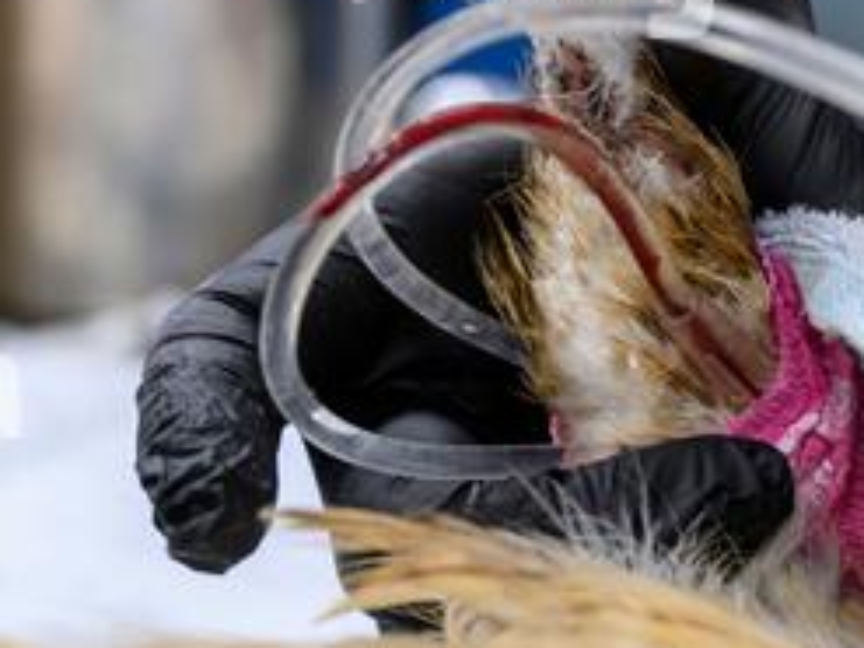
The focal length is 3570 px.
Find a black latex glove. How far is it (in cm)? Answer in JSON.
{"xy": [407, 401], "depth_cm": 60.4}
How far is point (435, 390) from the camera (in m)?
0.607
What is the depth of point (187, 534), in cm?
58.0
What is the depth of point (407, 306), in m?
0.609
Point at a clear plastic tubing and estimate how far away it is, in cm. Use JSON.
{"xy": [564, 22], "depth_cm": 57.9}
